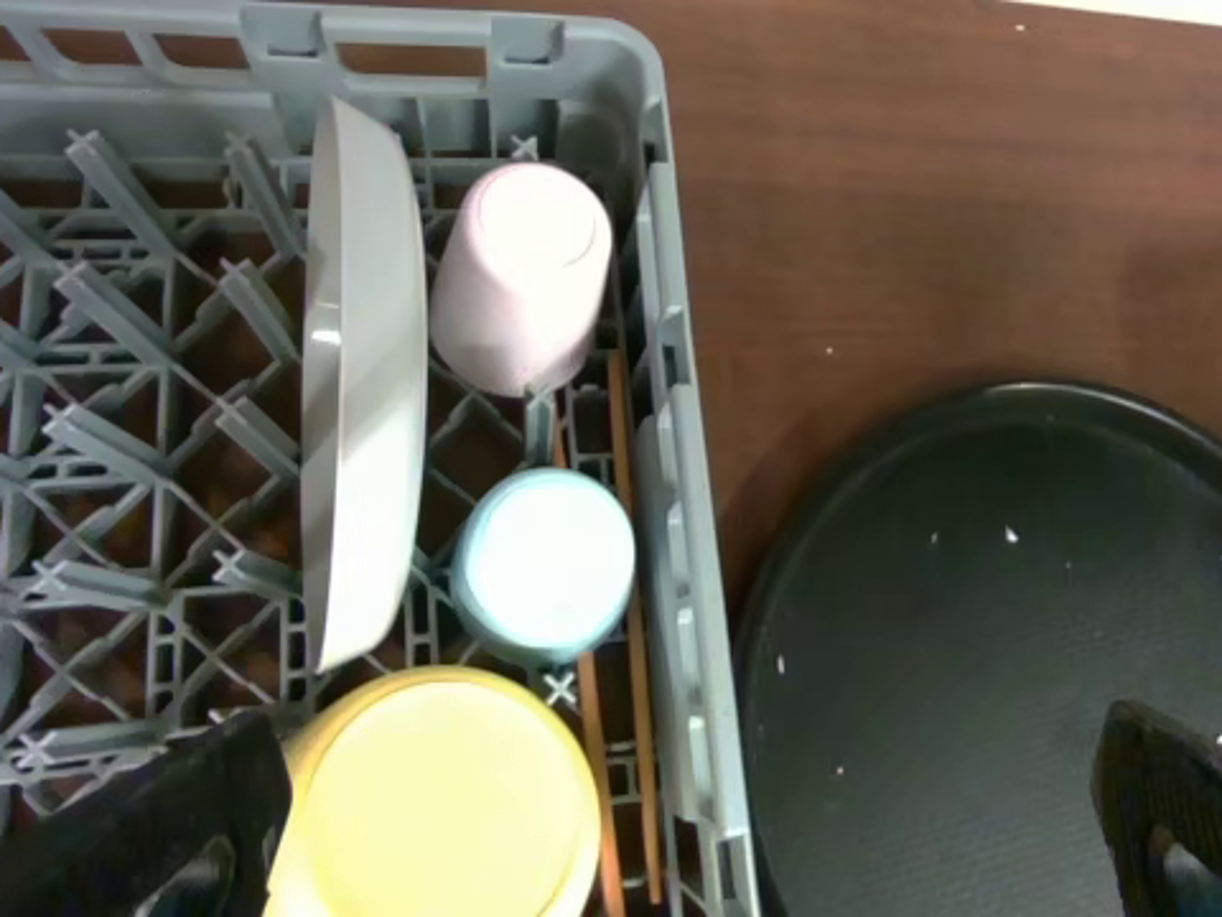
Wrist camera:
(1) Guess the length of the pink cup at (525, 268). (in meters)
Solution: Looks like 0.099 m.
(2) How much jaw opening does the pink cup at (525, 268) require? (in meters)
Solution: 0.063 m or so.
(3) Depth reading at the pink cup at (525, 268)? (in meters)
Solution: It's about 0.304 m away.
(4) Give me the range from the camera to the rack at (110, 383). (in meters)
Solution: Approximately 0.357 m.
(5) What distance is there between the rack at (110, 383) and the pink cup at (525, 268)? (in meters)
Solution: Approximately 0.203 m.
